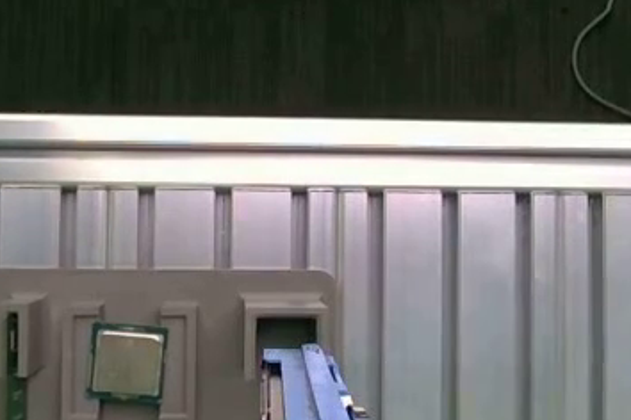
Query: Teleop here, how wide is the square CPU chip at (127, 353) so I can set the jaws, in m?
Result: 0.033 meters or so.
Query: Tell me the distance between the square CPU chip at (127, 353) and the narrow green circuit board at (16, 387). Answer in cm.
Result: My estimate is 5.4 centimeters.
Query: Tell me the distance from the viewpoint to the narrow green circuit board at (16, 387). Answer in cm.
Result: Depth: 33.5 centimeters.
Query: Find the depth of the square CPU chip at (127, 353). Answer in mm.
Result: 341 millimeters from the camera.
